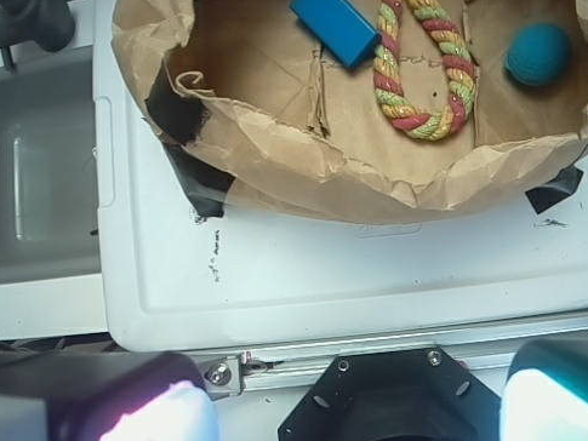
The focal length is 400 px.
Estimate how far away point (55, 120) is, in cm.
37.1
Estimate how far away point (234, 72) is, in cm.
28.2
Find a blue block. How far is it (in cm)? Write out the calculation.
Location: (334, 18)
Edge pixels: (318, 37), (351, 4)
Span in pixels = √((351 − 318)² + (37 − 4)²) = 47 px
Actual span ≈ 2.9 cm
Distance = focal length × actual span ÷ span in pixels = 400 × 2.9 ÷ 47 = 24.7 cm
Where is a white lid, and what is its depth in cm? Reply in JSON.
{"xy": [376, 268], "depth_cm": 27.1}
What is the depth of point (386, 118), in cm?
27.4
